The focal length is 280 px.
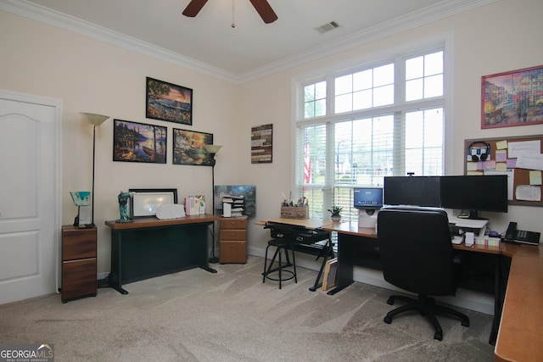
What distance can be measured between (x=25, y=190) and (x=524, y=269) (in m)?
4.47

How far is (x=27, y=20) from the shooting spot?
3.07 m

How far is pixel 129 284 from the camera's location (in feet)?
11.5

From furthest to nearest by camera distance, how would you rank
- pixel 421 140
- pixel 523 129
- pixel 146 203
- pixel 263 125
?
1. pixel 263 125
2. pixel 146 203
3. pixel 421 140
4. pixel 523 129

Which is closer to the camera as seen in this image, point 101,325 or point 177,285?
point 101,325

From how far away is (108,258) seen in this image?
3645mm

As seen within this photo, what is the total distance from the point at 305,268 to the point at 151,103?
328cm

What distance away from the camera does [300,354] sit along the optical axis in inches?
82.8

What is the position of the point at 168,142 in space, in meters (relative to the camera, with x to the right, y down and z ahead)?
(-1.54, -0.57, 4.21)

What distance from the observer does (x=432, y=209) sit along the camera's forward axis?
231cm

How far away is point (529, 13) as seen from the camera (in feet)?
8.55

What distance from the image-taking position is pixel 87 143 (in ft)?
11.4

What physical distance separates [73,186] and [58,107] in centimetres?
94

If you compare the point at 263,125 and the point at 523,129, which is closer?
the point at 523,129

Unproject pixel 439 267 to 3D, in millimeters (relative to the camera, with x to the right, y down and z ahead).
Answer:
(1352, 695, 2258)

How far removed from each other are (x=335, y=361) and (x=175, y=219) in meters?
2.50

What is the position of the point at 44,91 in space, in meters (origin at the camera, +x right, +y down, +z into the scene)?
(-2.56, -1.02, 3.18)

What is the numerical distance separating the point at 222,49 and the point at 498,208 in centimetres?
384

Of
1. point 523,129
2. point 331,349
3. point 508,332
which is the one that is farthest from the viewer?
point 523,129

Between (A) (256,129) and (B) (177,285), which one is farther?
(A) (256,129)

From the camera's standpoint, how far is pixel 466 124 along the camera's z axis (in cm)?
291

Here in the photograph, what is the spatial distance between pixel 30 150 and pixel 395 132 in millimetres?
4195

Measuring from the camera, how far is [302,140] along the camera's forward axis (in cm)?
438
